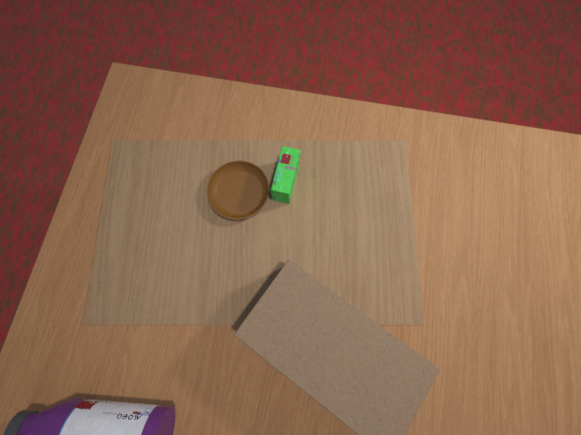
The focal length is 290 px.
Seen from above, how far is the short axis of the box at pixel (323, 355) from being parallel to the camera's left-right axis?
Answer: 54 deg
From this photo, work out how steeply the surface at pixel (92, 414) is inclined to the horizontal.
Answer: 55 deg
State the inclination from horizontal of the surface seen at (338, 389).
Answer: 0 deg
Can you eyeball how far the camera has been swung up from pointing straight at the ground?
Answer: 14 deg
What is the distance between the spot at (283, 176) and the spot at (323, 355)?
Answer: 0.21 m
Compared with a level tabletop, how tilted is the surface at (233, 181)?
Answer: 0 deg
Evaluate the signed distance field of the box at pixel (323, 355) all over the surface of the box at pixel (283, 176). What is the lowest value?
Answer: 0.08 m
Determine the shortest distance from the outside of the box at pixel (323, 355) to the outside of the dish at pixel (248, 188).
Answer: 0.08 m
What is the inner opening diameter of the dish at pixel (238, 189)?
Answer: 0.08 m
